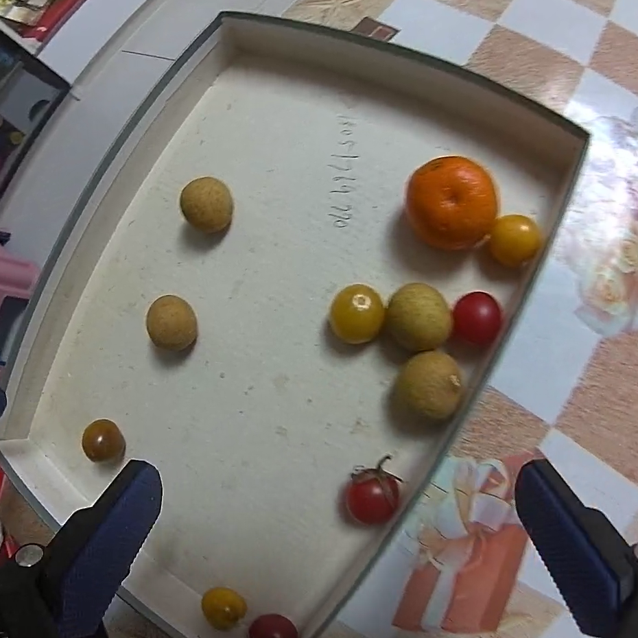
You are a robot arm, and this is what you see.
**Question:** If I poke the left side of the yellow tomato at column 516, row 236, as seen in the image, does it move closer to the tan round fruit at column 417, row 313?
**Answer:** no

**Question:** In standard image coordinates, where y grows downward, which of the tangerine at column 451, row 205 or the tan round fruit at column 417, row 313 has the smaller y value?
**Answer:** the tangerine

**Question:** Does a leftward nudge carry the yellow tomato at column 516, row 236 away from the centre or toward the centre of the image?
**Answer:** toward the centre

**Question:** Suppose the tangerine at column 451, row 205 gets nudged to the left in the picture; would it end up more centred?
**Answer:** yes

